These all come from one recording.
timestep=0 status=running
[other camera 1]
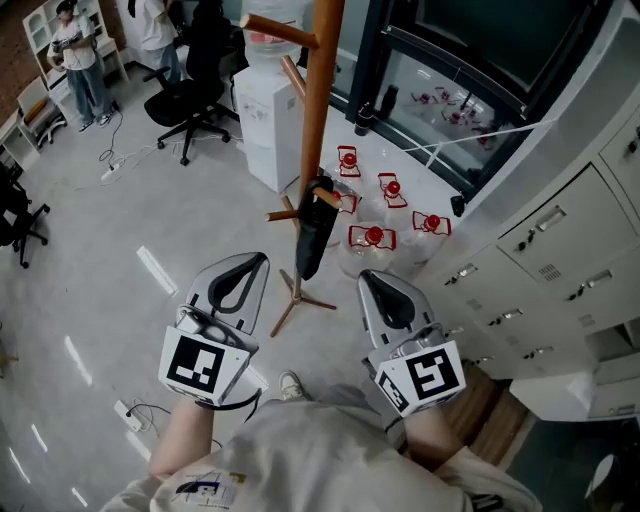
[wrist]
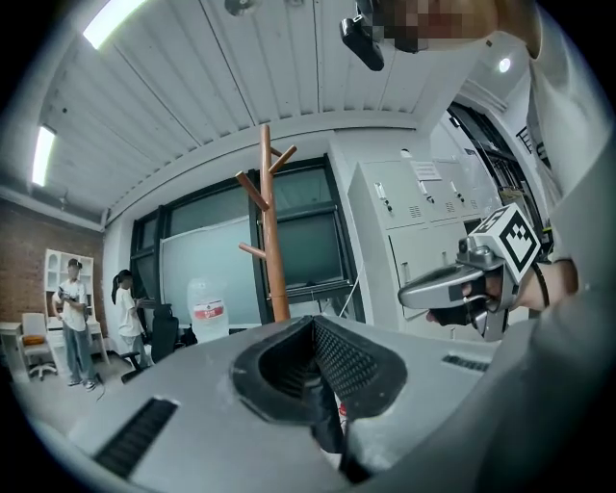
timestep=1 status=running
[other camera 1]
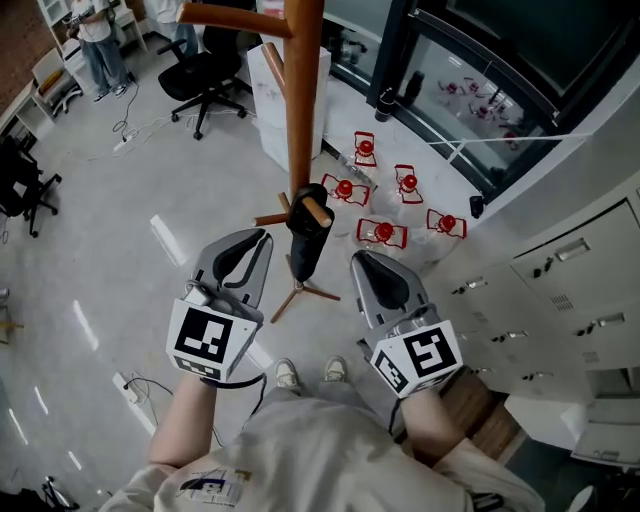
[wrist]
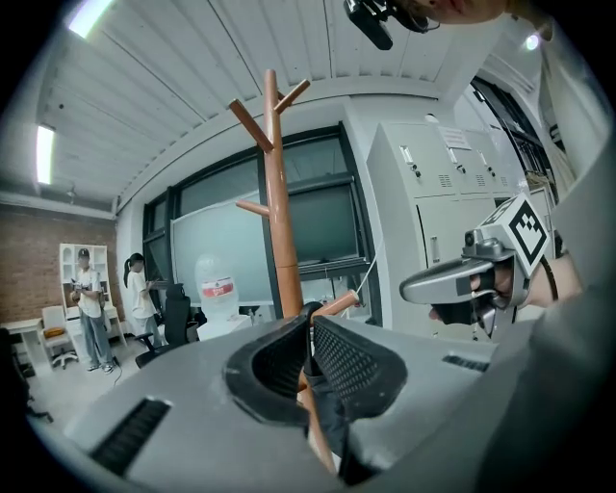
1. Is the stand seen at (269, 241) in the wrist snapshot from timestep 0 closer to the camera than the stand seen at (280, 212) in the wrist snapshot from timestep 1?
No
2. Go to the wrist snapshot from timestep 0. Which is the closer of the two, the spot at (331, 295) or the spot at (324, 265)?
The spot at (331, 295)
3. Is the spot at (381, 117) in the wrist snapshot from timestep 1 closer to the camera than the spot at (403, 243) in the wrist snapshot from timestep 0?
No
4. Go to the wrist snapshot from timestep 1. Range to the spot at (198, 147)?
1.29 m
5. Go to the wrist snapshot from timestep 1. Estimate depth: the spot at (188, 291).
1.66 m
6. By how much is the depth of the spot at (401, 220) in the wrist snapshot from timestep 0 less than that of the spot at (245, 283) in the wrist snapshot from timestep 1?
0.83 m
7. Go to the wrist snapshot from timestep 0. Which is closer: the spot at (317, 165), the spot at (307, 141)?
The spot at (307, 141)
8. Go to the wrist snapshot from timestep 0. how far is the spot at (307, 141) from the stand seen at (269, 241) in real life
1.58 m
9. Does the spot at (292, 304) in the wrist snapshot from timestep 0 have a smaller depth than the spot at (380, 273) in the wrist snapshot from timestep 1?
No
